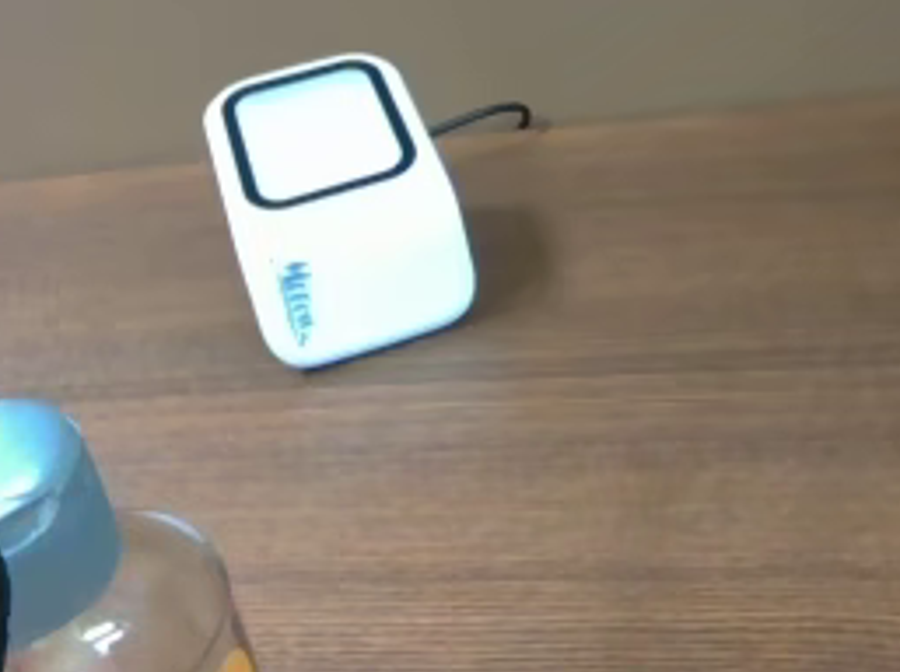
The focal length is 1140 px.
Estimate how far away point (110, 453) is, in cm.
43.1
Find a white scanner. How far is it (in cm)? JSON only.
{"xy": [341, 208], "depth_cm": 45.2}
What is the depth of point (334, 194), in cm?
45.8
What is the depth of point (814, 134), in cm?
57.8
